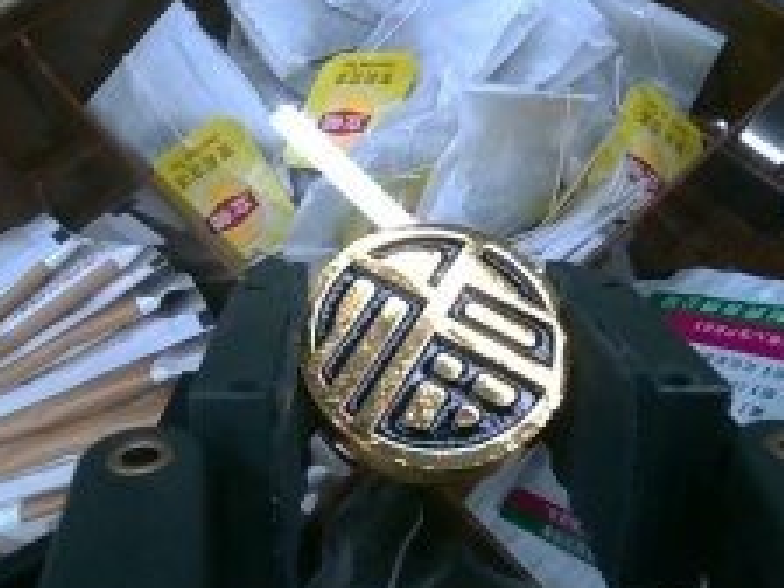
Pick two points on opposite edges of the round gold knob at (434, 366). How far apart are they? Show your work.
Physical size ≈ 3.0 cm
Endpoints: (434, 225), (434, 474)
Apparent size = 474 − 225 = 249 px
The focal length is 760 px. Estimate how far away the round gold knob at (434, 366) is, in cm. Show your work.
Distance = focal length × physical size ÷ apparent size = 760 × 3.0 ÷ 249 = 9.2 cm
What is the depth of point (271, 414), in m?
0.070
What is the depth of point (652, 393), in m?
0.070
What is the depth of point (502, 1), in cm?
17.2
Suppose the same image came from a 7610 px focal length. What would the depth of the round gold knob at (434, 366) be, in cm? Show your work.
Distance = focal length × physical size ÷ apparent size = 7610 × 3.0 ÷ 249 = 91.7 cm
